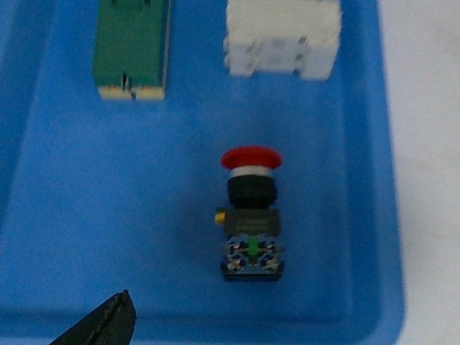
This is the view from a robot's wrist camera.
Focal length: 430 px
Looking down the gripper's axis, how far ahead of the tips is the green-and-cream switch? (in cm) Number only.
22.3

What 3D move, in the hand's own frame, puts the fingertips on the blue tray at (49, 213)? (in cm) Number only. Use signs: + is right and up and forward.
(-14.2, -6.8, 15.3)

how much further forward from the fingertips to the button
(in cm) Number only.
12.6

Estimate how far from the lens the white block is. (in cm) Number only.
27.9

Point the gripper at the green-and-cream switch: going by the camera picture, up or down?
up

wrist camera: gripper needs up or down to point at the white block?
up

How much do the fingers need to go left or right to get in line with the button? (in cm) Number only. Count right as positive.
-1.3

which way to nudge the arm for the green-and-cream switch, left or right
left

